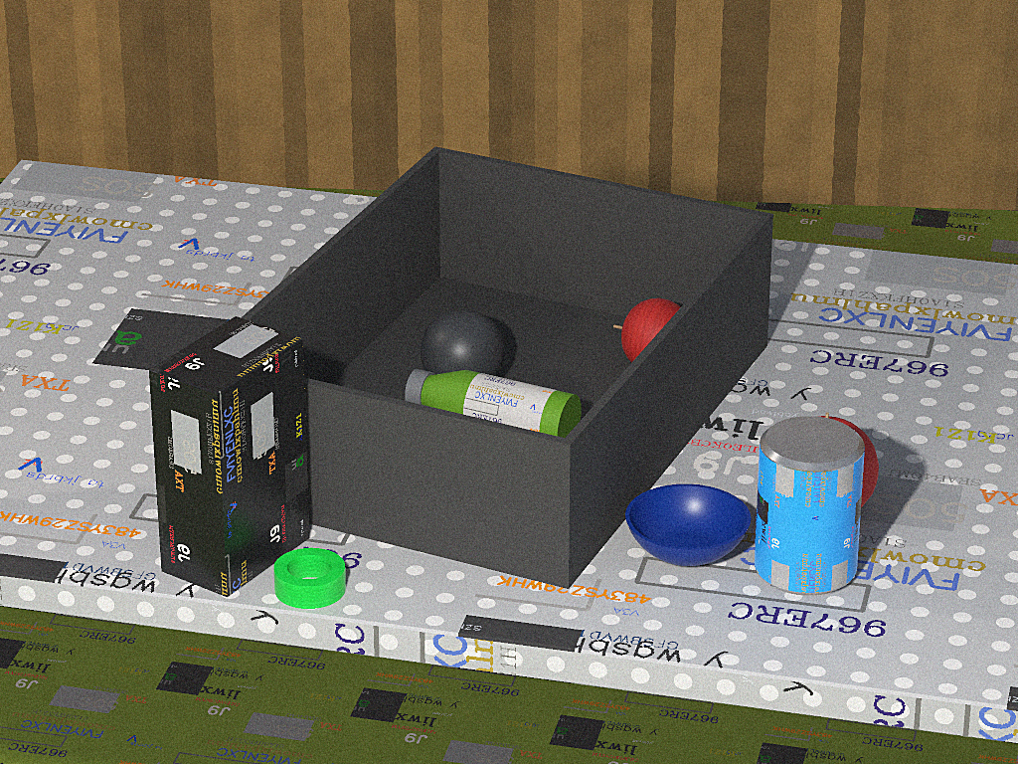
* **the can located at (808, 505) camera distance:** 2.26m
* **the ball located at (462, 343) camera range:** 2.51m
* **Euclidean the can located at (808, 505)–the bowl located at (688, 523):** 0.14m
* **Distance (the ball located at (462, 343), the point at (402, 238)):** 0.16m
